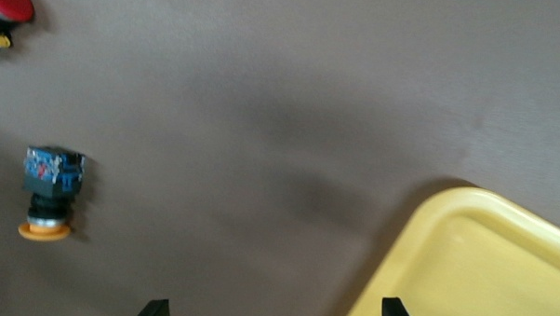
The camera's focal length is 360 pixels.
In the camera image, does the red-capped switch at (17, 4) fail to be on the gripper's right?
Yes
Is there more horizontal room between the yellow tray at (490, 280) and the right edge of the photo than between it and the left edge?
No
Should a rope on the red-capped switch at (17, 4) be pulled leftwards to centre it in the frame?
No
